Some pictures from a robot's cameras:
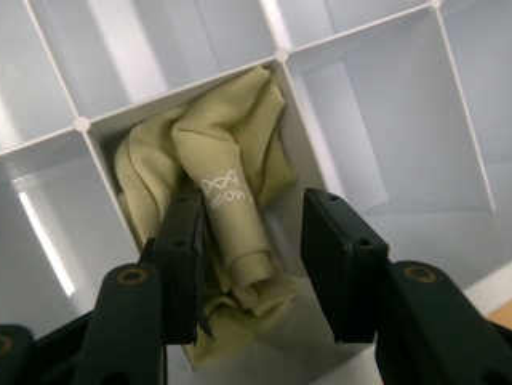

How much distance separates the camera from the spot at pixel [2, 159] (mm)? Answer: 83 mm from the camera.
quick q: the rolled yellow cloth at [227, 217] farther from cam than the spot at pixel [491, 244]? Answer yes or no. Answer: No.
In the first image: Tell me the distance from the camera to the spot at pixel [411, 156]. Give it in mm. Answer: That's 152 mm.
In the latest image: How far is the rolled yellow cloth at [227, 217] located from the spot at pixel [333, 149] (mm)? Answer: I get 94 mm.
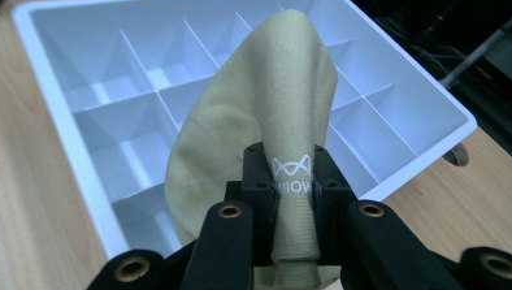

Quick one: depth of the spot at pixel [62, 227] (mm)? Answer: I'd estimate 200 mm.
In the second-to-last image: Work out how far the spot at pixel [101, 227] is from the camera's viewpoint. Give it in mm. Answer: 135 mm from the camera.
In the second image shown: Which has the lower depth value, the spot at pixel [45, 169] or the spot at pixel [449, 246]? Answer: Pretty sure it's the spot at pixel [45, 169].
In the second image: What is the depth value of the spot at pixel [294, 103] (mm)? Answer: That's 86 mm.
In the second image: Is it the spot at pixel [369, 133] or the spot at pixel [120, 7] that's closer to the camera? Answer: The spot at pixel [120, 7] is closer to the camera.
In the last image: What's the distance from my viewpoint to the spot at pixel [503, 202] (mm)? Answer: Depth: 320 mm.
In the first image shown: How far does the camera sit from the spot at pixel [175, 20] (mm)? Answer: It's roughly 142 mm from the lens.
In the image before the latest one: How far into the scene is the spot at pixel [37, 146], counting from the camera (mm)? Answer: Around 85 mm.
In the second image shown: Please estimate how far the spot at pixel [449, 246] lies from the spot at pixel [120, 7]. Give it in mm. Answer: I'd say 365 mm.
